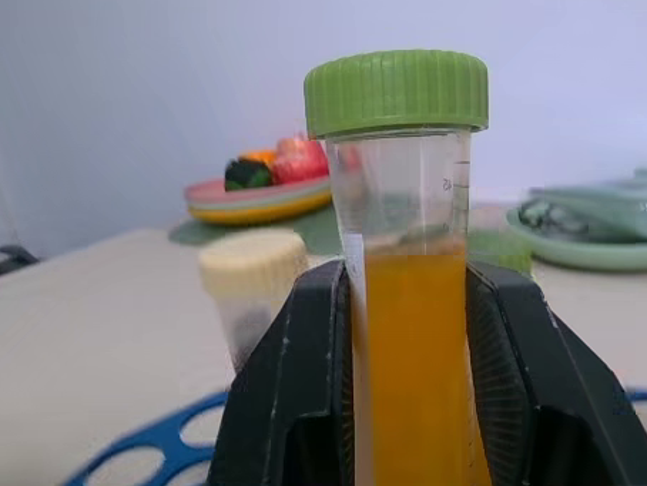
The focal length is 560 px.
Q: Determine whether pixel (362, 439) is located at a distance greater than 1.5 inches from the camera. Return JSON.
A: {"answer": true}
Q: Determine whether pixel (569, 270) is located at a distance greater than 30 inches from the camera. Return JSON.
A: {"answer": false}
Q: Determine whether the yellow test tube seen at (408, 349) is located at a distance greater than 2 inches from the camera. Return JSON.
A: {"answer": true}
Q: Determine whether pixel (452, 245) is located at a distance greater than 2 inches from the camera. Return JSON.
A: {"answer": true}
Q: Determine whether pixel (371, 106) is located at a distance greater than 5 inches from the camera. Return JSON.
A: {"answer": false}
